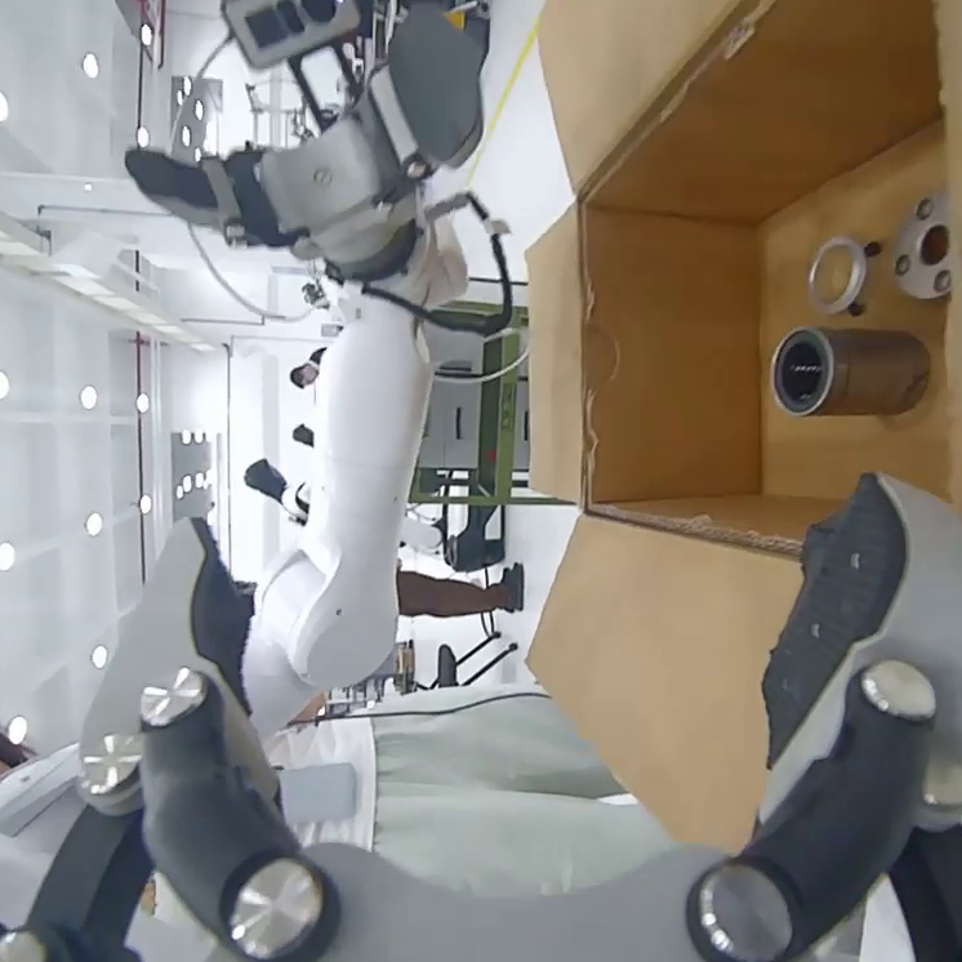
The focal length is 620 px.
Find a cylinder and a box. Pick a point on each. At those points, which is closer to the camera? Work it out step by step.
Cylinder: pixel (824, 372), depth ≈ 33.9 cm
Box: pixel (779, 27), depth ≈ 26.0 cm
Compare the depths: 26.0 < 33.9
Closer to the camera: box
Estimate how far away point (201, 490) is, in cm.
625.1
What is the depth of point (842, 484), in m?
0.415
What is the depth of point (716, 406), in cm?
48.8
